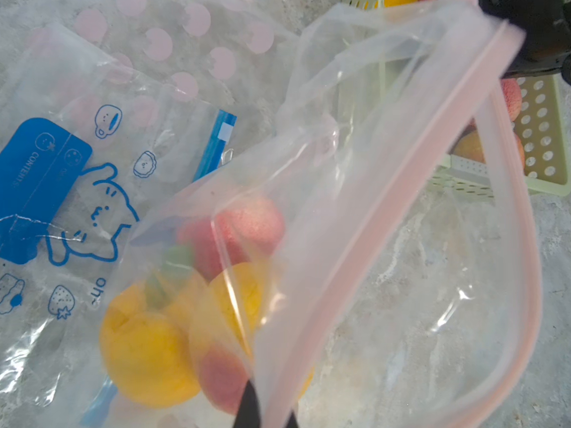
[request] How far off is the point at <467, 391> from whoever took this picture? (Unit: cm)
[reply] From the viewpoint of this photo, the point at <467, 391> is 34.1 centimetres away.
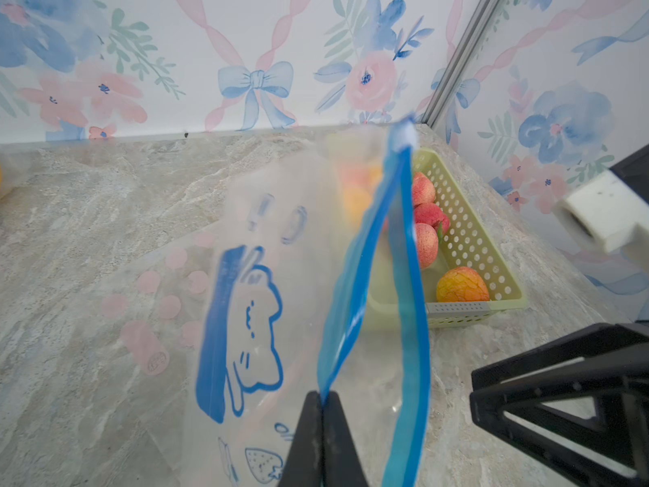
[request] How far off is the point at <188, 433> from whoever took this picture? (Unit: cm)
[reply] From the viewpoint of this photo, the point at <188, 433> is 23.9 centimetres away.
